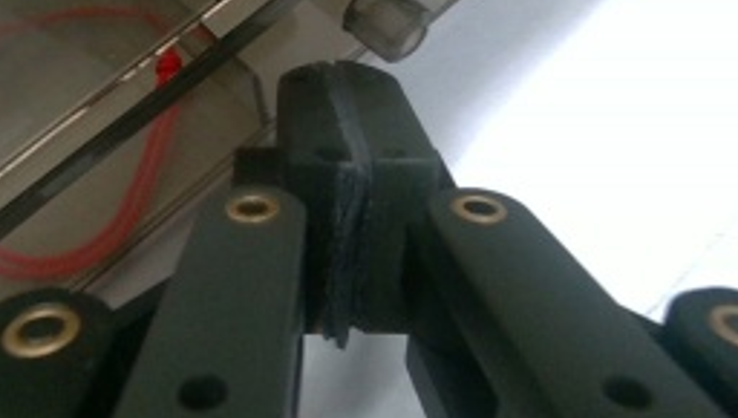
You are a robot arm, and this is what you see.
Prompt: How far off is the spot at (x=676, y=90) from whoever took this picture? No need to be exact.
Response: About 5 in

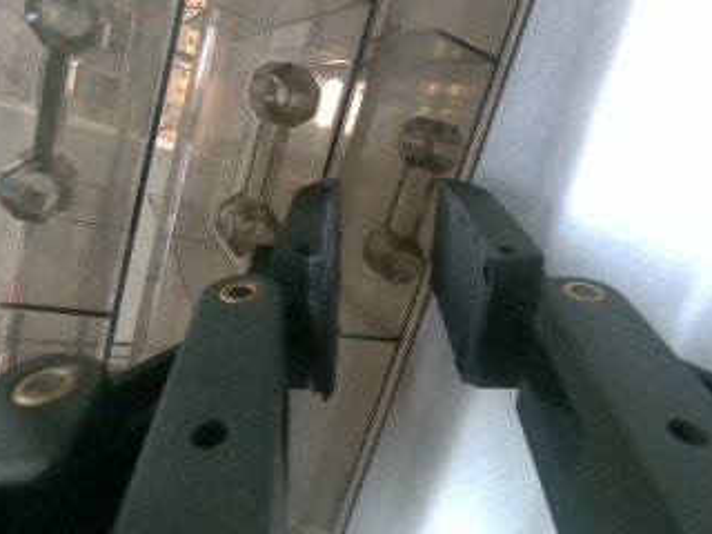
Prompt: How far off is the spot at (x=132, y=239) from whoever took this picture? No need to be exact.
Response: About 3 in

